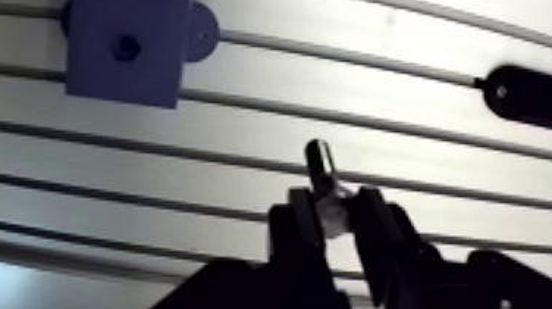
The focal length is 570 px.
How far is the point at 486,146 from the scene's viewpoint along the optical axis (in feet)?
1.558

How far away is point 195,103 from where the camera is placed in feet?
1.423

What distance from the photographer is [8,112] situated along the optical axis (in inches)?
16.64

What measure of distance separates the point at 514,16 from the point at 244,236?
0.972 ft

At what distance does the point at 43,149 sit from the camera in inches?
17.29

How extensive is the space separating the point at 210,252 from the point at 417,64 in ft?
0.787

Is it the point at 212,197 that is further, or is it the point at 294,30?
the point at 212,197

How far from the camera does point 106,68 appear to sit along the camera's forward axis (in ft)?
1.131

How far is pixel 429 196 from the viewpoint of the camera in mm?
488

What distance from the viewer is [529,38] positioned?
43.8 centimetres

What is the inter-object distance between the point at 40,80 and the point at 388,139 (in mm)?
285

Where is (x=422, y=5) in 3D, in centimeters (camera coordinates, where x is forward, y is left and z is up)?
(42.0, -11.5, 11.6)

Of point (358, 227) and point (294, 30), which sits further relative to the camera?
point (294, 30)

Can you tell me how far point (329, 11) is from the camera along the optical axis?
1.349 ft

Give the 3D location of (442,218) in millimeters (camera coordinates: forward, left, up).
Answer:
(499, -153, -58)

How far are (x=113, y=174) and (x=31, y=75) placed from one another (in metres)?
0.106
